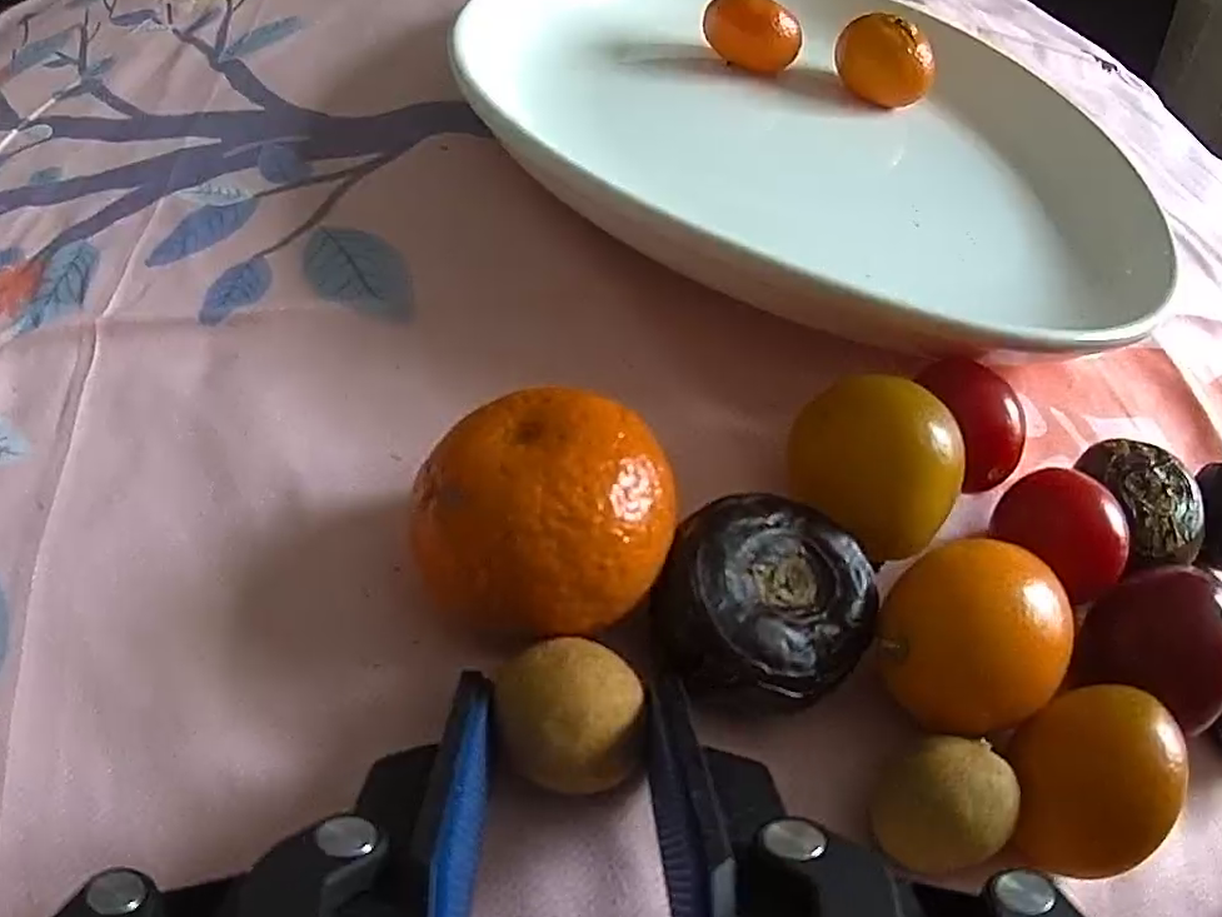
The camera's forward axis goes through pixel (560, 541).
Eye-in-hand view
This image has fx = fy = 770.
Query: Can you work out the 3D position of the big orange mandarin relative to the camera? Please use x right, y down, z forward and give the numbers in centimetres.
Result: (-0.3, 0.2, 11.3)
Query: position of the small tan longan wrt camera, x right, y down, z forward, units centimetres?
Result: (0.0, 3.4, 10.7)
